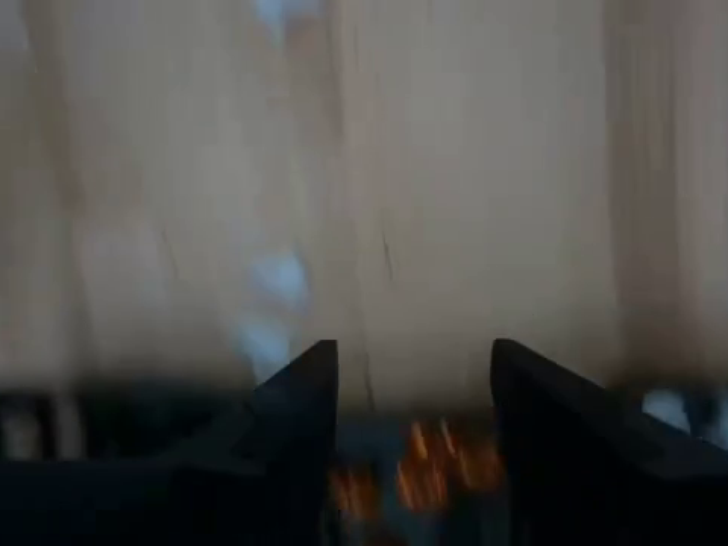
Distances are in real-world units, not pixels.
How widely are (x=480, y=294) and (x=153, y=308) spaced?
0.15 meters

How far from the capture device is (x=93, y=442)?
218 mm

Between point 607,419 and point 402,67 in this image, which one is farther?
point 402,67

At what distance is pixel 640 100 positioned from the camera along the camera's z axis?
20.0cm

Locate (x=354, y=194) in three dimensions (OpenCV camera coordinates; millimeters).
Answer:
(-4, -34, 214)

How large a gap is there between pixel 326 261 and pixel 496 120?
93 millimetres

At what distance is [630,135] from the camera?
20.2 centimetres

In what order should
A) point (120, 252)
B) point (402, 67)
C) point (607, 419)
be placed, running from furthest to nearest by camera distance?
point (120, 252)
point (402, 67)
point (607, 419)

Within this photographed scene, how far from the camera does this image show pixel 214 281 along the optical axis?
22.5 centimetres

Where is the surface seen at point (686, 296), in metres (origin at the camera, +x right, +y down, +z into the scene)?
(0.137, 0.010, 0.208)

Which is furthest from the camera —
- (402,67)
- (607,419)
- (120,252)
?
(120,252)

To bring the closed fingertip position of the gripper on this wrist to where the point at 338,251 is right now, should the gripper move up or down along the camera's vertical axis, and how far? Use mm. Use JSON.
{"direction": "up", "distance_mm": 29}

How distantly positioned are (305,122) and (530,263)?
0.373 feet

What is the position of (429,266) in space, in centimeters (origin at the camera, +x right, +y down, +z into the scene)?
(2.9, -0.3, 21.6)

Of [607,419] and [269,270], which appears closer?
[607,419]

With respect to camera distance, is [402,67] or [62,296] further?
[62,296]

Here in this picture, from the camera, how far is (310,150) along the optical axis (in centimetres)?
21.3

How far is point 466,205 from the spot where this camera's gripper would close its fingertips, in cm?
11.7

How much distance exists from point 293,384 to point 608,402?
0.162ft

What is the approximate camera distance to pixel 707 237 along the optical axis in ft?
0.67

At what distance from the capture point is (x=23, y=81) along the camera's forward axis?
0.22 m

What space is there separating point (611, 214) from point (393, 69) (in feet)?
0.36

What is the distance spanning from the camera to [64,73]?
21.8cm

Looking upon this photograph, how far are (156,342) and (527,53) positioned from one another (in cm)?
20.6

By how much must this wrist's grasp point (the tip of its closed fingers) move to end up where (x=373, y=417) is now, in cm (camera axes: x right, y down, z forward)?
(-0.6, 4.7, 11.8)

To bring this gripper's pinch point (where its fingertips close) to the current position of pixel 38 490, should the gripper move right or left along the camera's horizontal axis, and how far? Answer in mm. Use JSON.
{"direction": "left", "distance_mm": 35}

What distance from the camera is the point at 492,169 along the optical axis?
20.8cm
